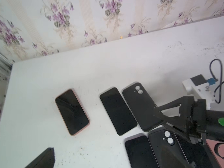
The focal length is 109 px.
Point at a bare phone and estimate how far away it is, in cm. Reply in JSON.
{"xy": [117, 111], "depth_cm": 36.2}
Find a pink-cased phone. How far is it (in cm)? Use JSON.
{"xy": [72, 111], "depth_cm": 37.6}
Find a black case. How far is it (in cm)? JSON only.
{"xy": [139, 106], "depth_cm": 36.5}
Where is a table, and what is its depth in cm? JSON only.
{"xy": [35, 83], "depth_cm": 45.3}
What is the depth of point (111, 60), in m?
0.464
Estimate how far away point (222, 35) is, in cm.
46.3
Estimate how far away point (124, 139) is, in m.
0.332
